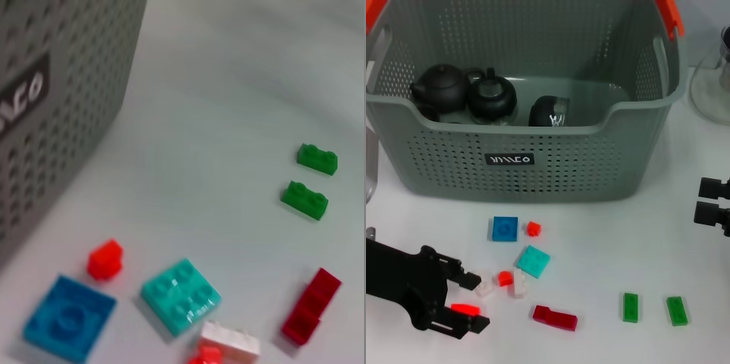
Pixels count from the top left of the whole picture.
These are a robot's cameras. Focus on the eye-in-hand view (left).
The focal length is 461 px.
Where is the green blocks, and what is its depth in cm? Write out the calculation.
Position in the image: (317, 158)
Opposite edges: (297, 151), (337, 166)
Span in the image = √((337 - 297)² + (166 - 151)²) = 43 px
Real span ≈ 3.4 cm
Depth = focal length × real span / span in the image = 461 × 3.4 / 43 = 36.5 cm
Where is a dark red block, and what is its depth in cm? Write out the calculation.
Position in the image: (312, 306)
Opposite edges: (297, 299), (322, 314)
Span in the image = √((322 - 297)² + (314 - 299)²) = 29 px
Real span ≈ 1.7 cm
Depth = focal length × real span / span in the image = 461 × 1.7 / 29 = 27.0 cm
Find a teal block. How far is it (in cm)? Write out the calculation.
Position in the image: (179, 295)
Opposite edges: (161, 272), (199, 320)
Span in the image = √((199 - 161)² + (320 - 272)²) = 61 px
Real span ≈ 3.2 cm
Depth = focal length × real span / span in the image = 461 × 3.2 / 61 = 24.2 cm
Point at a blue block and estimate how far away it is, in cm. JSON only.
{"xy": [70, 316], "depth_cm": 22.3}
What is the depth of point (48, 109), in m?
0.20
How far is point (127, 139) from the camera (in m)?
0.33
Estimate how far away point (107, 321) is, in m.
0.23
